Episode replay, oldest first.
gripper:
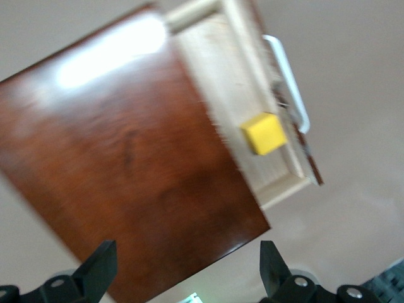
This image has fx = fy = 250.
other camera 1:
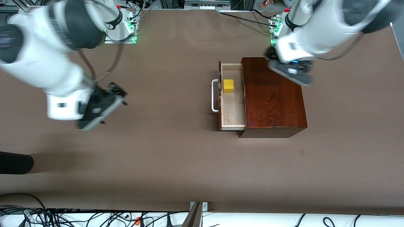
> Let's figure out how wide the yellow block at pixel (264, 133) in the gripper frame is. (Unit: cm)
6.0 cm
